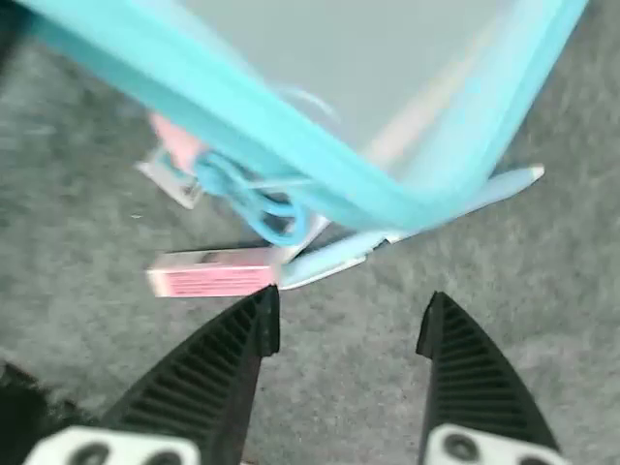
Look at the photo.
At what distance from the camera does the surface at (559,108) appear?
Roughly 19.0 cm from the viewpoint.
Can you tell how far the pink box at pixel (208,273) is from the camera?
The depth is 20.8 cm.
Which is closer to the camera if you compare the surface at (446,364) and the surface at (300,59)?
The surface at (446,364) is nearer the lens.
Depth reading at the surface at (120,109)?
That's 19.1 cm.
i need the depth for the pale blue pen at pixel (329,260)
Close to 20.9 cm.
